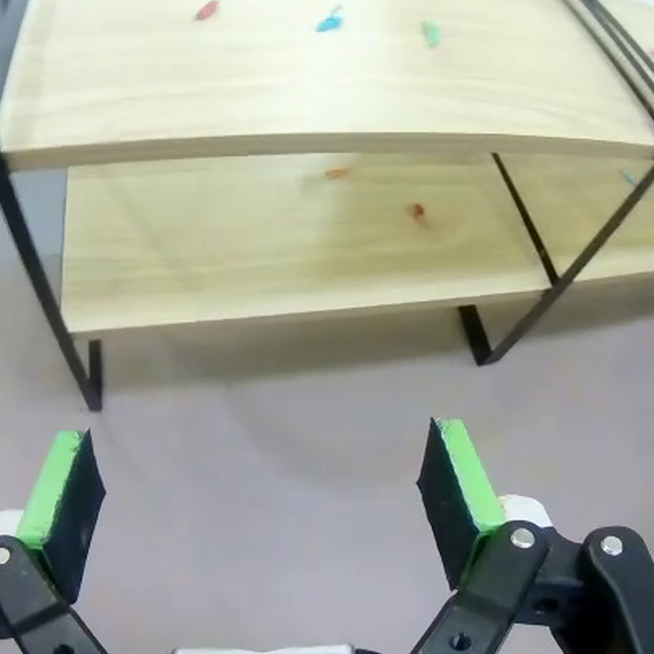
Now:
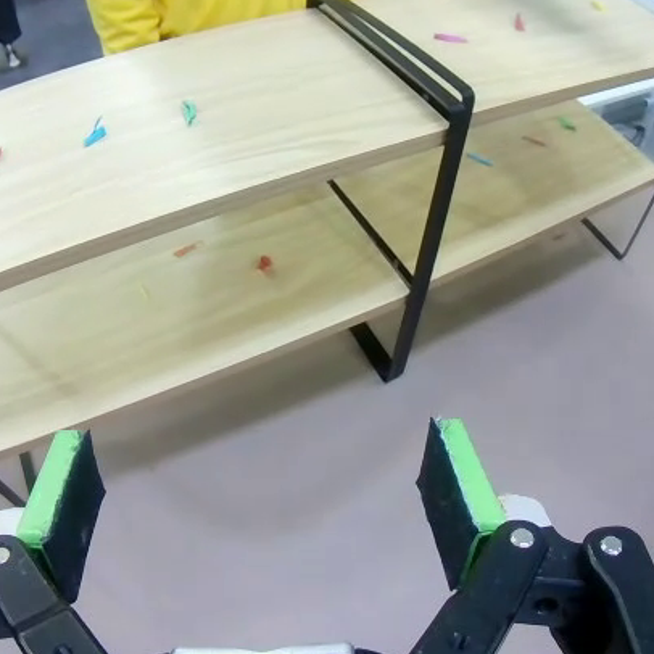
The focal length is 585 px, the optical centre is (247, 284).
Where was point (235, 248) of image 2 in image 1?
[388, 187]
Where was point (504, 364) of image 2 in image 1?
[587, 384]
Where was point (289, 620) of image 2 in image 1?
[327, 579]
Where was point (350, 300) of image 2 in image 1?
[495, 276]
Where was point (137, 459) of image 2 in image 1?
[214, 371]
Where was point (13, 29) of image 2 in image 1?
out of view
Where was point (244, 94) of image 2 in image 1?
[482, 37]
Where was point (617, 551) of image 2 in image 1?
on the gripper
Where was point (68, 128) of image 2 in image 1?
[294, 5]
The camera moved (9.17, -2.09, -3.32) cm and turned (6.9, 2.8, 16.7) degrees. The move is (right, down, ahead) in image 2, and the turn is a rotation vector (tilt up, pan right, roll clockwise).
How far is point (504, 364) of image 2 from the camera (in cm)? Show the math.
In image 1: (587, 384)
Lens distortion: too large to triangulate
Estimated depth ≈ 62.7 cm
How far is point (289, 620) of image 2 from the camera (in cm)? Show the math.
In image 1: (327, 579)
Lens distortion: too large to triangulate
Estimated depth ≈ 47.6 cm
